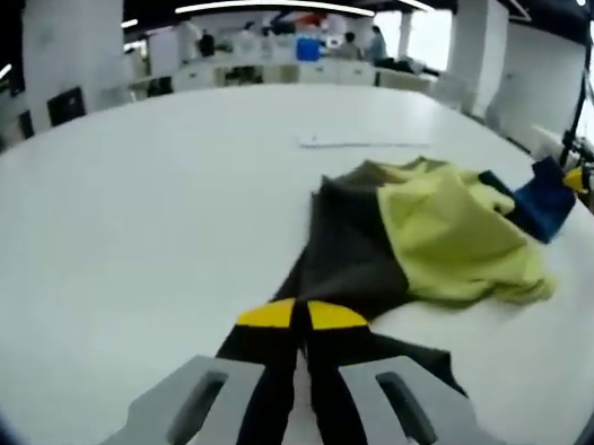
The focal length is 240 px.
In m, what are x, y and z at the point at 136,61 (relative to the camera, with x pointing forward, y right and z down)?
(1.451, -1.499, -1.428)

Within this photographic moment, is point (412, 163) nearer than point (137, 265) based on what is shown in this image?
No

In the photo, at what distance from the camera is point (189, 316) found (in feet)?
0.516

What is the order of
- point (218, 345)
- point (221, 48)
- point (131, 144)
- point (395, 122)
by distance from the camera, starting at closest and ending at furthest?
point (218, 345) → point (131, 144) → point (395, 122) → point (221, 48)

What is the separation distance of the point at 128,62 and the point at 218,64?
0.901 meters

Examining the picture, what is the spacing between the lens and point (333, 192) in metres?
0.235

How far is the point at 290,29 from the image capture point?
4444mm

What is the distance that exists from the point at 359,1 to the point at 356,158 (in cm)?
677.5

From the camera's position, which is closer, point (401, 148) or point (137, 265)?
point (137, 265)

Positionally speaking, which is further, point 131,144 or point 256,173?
point 131,144

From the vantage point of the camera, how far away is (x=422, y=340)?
0.144m

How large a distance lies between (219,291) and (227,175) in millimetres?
174

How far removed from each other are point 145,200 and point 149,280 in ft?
0.423

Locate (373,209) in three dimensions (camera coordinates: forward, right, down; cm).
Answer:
(20.1, 6.6, -1.1)

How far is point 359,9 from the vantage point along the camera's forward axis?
13.846ft

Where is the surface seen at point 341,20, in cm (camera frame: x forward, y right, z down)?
(434.9, 113.2, -499.1)

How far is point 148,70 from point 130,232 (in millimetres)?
2301

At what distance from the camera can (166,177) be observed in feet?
0.975

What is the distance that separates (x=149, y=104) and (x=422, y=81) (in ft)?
9.258

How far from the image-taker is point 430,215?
0.587 ft

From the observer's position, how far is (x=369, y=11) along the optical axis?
4256mm

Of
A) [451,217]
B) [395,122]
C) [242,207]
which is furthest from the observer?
[395,122]

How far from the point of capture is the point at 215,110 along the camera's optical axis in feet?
1.768
